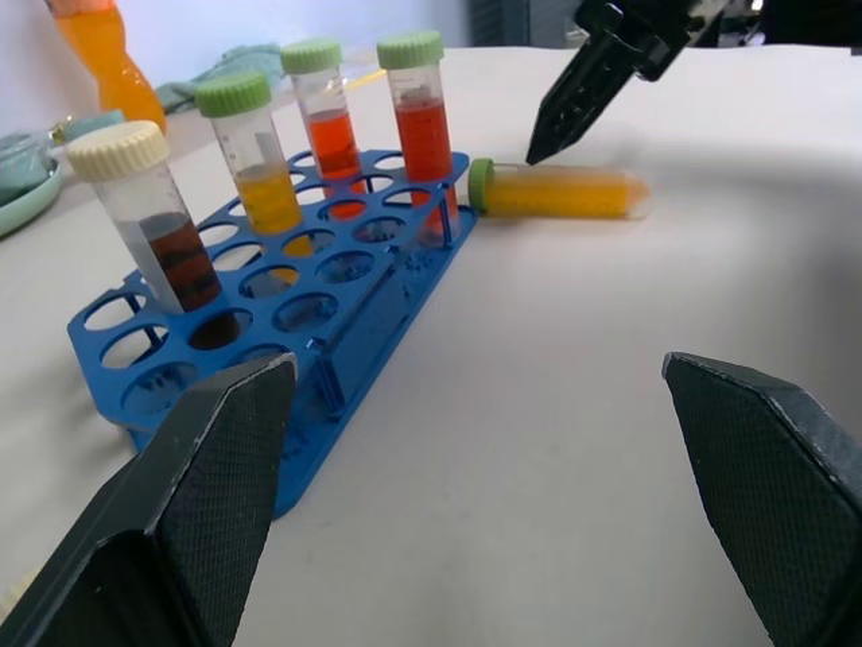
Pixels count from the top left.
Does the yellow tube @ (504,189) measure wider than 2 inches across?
nope
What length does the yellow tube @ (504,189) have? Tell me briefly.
I'd guess 4.4 inches.
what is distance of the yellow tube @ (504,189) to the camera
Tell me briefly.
Estimated at 13.9 inches.
